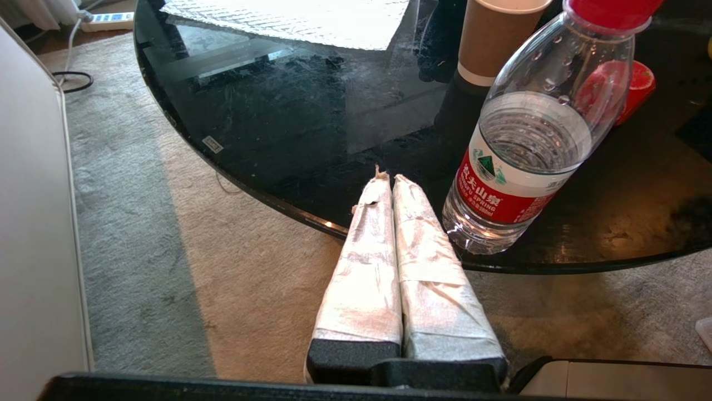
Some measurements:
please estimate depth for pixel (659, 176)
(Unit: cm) 34 cm.
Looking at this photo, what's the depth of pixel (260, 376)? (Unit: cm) 66 cm.
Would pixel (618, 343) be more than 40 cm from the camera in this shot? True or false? True.
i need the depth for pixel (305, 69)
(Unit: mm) 418 mm.
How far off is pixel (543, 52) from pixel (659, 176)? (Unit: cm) 27 cm.
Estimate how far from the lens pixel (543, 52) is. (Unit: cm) 17 cm.
